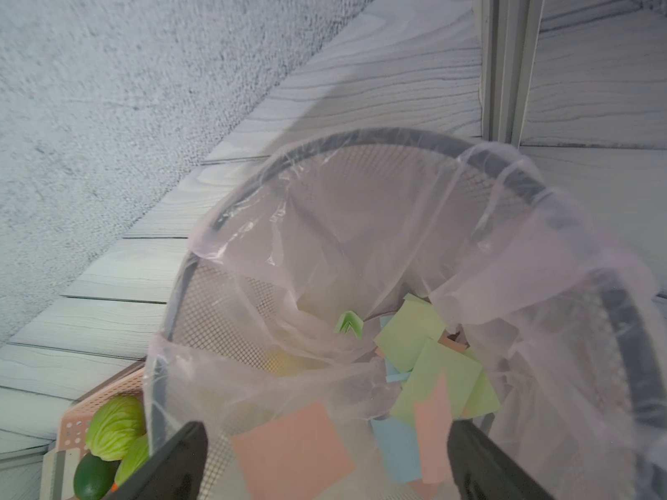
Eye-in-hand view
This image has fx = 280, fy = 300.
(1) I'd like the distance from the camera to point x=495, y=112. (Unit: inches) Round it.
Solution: The depth is 10 in.
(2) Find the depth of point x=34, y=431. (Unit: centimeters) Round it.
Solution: Roughly 55 cm from the viewpoint.
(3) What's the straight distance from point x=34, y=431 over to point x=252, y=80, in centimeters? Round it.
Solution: It comes to 79 cm.
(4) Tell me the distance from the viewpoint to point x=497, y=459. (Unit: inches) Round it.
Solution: Roughly 3 in from the viewpoint.
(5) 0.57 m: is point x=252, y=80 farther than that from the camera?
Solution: no
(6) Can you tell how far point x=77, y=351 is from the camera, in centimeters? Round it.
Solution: I'd estimate 42 cm.
